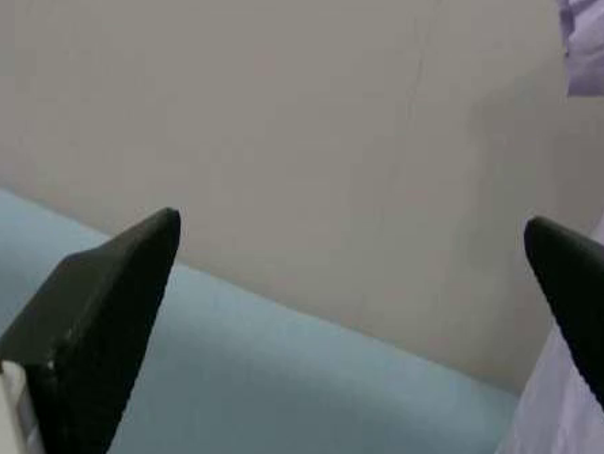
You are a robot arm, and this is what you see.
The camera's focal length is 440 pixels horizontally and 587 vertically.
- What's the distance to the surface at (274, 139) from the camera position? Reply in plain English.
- In camera coordinates, the surface at (274, 139) has a depth of 564 millimeters.
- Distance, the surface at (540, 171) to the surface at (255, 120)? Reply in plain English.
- The surface at (255, 120) lies at a distance from the surface at (540, 171) of about 369 millimeters.
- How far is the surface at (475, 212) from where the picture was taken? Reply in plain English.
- From the lens, the surface at (475, 212) is about 568 millimeters away.
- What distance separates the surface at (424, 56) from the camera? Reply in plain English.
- The camera sees the surface at (424, 56) at a depth of 538 millimeters.
